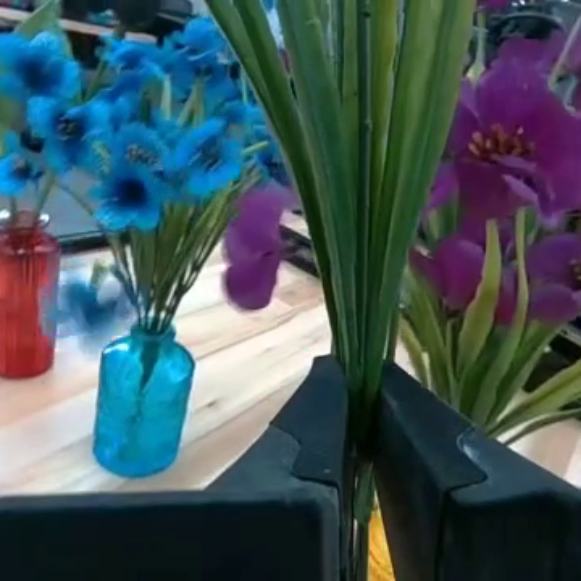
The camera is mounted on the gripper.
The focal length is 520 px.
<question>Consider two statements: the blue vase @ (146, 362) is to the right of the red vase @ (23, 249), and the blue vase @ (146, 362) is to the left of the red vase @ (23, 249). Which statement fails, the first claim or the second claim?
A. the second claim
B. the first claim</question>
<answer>A.</answer>
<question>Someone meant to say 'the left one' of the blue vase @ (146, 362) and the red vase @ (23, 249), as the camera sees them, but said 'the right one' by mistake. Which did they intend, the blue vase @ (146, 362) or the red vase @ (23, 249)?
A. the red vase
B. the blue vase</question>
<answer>A.</answer>
